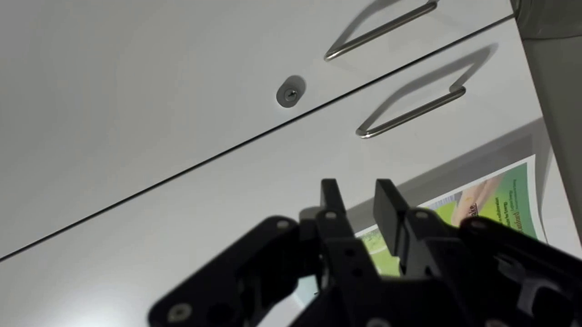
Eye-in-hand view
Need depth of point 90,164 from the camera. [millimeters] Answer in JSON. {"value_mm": 349}
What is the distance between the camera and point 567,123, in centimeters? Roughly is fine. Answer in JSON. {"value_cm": 66}
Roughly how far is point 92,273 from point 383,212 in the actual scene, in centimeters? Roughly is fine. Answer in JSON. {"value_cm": 38}
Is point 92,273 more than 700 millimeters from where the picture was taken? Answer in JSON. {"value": false}
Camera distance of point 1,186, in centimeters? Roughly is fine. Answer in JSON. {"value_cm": 35}
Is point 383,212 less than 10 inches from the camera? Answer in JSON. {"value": true}
